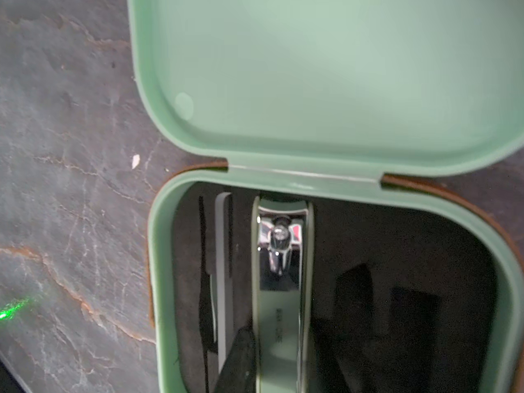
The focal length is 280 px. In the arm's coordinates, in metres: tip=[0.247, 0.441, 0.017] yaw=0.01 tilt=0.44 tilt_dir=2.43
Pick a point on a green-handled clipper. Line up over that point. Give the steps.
Green-handled clipper: at (283, 227)
Going straight down, the gripper lands at: (285, 350)
Gap right in the image ≈ 0.001 m
Gap up in the image ≈ 0.043 m
Image right, in the arm's axes = (cos(yaw), sin(yaw)) = (cos(0.01), sin(0.01)) = (1.000, 0.010)
Image up, in the arm's axes = (-sin(yaw), cos(yaw)) = (-0.010, 1.000)
Move = gap right × image right + gap up × image up = 0.001 × (1.000, 0.010) + 0.043 × (-0.010, 1.000) = (0.001, 0.043) m
New position = tip + move = (0.247, 0.441) + (0.001, 0.043) = (0.248, 0.484) m
Distance to move = √(0.001² + 0.043²) = 0.043 m
Lined up already (within 0.02 m)? 0.043 ≥ 0.02, so no
